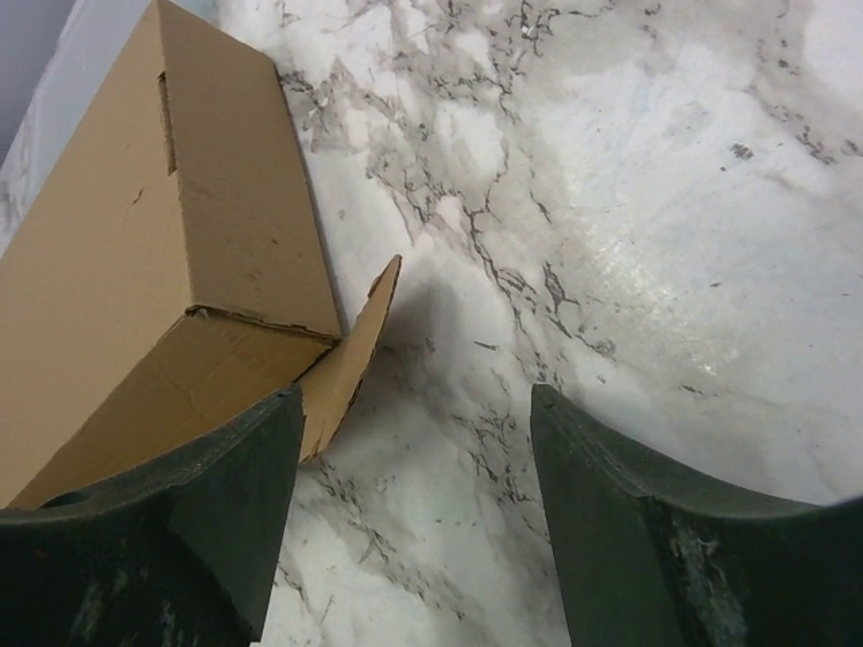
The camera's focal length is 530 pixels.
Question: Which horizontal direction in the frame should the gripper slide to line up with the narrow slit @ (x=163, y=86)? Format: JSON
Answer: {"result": "left"}

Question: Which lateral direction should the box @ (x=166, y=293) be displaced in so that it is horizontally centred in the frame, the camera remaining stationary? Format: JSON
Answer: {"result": "right"}

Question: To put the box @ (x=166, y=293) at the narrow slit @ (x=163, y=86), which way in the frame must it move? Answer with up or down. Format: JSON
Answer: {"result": "up"}

